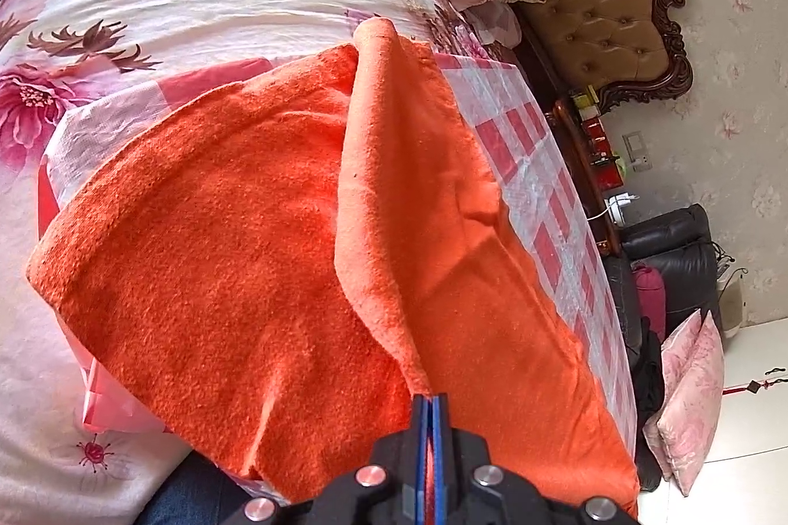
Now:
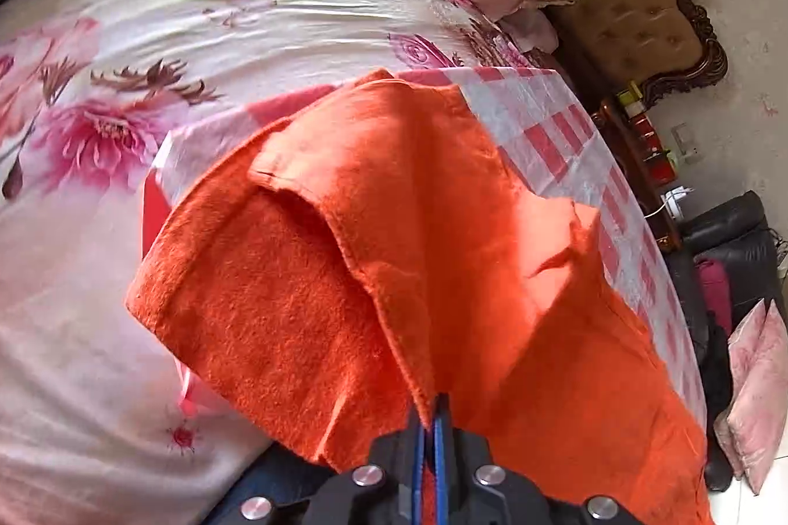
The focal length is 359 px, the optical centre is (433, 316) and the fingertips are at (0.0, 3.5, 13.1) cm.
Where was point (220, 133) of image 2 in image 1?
[121, 114]
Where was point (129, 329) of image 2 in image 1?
[35, 333]
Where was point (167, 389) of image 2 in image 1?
[75, 400]
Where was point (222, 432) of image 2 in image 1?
[133, 447]
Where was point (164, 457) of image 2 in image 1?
[78, 474]
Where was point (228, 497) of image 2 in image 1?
[143, 517]
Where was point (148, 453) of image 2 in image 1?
[61, 470]
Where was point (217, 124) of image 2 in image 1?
[121, 102]
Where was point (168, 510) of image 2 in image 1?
out of view
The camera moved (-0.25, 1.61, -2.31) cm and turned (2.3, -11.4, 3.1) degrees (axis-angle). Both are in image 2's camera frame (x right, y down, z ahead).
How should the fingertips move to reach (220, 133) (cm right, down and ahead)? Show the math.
Same point in image 1: (121, 114)
Lens distortion: too large to triangulate
Depth ≈ 11.1 cm
Right of the camera ≈ -8.5 cm
Down from the camera ≈ -7.4 cm
From the fingertips = (right, down, depth) - fingertips = (-8.5, -7.4, 11.1) - (0.0, 3.5, 13.1) = (-8.5, -10.9, -2.0) cm
If I closed now, would that point be between the fingertips? no
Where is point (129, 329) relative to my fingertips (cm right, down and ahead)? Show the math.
Same point in image 1: (35, 333)
Lens distortion: too large to triangulate
Depth ≈ 15.9 cm
Right of the camera ≈ -18.5 cm
Down from the camera ≈ 0.8 cm
From the fingertips = (right, down, depth) - fingertips = (-18.5, 0.8, 15.9) - (0.0, 3.5, 13.1) = (-18.5, -2.7, 2.8) cm
If I closed now, would that point be between the fingertips? no
